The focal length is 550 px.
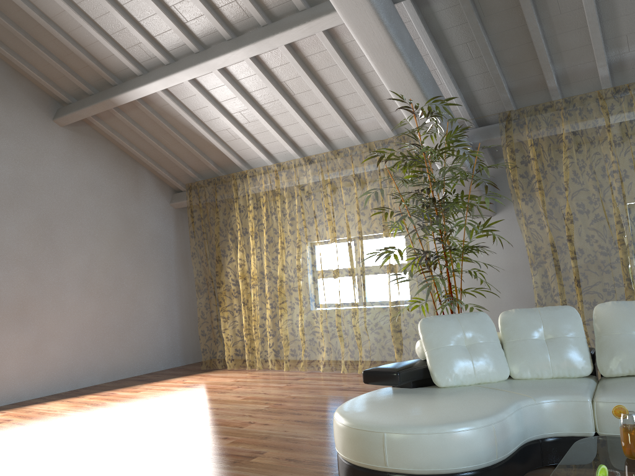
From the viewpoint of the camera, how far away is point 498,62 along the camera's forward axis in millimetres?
5029

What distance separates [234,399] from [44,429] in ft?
5.33

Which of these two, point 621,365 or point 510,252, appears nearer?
point 621,365

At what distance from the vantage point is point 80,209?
22.5ft

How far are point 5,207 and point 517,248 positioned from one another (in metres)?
5.70

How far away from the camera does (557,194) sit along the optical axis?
440 inches

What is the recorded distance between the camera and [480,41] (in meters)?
4.78

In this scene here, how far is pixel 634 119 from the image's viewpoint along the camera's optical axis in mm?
9481

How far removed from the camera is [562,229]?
436 inches

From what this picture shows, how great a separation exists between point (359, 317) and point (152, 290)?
7.35m

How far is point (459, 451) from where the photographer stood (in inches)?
94.2

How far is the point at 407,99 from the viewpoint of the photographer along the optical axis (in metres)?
4.83

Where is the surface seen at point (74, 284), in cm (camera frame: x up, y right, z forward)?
(-57, -296, 668)

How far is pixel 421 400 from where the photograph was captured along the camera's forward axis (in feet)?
9.52

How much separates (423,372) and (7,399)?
15.8 feet

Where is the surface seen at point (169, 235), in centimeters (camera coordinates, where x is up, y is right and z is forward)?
(3, -216, 804)

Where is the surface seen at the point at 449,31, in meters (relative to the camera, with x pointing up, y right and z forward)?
(1.81, 1.16, 4.82)

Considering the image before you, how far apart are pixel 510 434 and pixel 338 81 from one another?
4.00 metres

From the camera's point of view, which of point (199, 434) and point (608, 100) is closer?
point (199, 434)

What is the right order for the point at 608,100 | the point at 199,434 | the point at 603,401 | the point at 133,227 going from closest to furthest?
the point at 603,401, the point at 199,434, the point at 133,227, the point at 608,100

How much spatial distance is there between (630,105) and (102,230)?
9.16 meters

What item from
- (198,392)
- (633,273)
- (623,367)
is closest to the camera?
(623,367)

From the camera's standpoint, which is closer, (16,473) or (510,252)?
(16,473)
